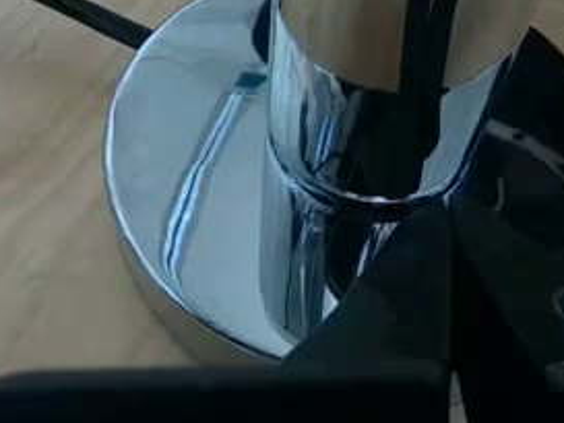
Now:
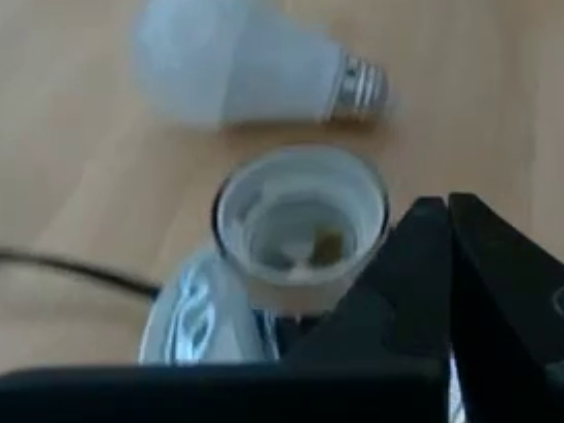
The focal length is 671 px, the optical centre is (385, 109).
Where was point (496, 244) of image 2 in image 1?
on the gripper
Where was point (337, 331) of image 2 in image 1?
on the gripper
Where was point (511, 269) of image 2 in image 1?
on the gripper
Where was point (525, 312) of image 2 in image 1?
on the gripper
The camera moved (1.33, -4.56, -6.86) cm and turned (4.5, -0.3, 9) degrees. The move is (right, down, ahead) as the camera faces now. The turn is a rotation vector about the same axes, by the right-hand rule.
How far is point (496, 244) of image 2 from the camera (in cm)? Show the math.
Same point in image 1: it moves with the camera, so can't triangulate
Depth by eye ~ 8.5 cm
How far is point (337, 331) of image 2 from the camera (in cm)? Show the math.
Same point in image 1: it moves with the camera, so can't triangulate
Depth by eye ~ 6.3 cm
